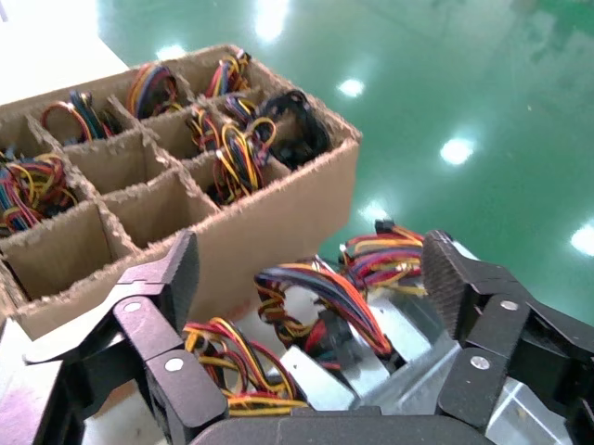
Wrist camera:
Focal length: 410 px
In this image, the spot at (96,83) is behind the spot at (61,237) by roughly 10.7 cm.
The spot at (258,304) and the spot at (61,237) sit about 23.8 cm from each other.
A string stretched from the spot at (96,83) to the spot at (388,371) would measure 45.3 cm.
